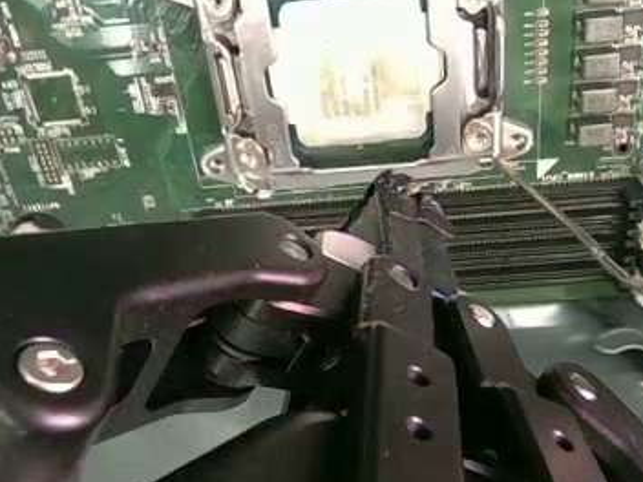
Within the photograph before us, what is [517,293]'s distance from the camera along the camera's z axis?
249 millimetres

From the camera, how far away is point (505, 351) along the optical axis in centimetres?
11.6

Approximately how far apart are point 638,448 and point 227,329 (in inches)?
2.46

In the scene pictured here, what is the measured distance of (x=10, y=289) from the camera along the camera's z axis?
0.08 meters

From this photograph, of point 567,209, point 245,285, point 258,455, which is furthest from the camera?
point 567,209

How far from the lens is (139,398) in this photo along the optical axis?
9.6 centimetres

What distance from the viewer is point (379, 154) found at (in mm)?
222

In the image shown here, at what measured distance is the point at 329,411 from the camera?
88 millimetres

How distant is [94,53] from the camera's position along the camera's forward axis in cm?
21.6

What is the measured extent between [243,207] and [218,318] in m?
0.14

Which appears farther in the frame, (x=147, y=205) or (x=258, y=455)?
(x=147, y=205)

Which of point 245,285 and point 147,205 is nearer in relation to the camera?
point 245,285

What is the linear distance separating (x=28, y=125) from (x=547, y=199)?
16.4 cm

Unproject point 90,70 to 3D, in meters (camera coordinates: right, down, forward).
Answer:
(-0.068, -0.051, 0.219)

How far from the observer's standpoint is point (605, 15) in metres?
0.19

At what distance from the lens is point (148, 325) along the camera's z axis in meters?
0.09

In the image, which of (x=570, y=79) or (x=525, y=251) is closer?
(x=570, y=79)

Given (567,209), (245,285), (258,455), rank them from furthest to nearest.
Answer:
(567,209) → (245,285) → (258,455)

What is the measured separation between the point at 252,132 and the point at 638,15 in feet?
0.37

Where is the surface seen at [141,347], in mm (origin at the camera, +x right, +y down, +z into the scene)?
(-23, 14, 93)

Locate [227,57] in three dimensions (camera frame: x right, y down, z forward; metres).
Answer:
(-0.026, -0.052, 0.208)

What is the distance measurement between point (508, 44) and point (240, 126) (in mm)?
81
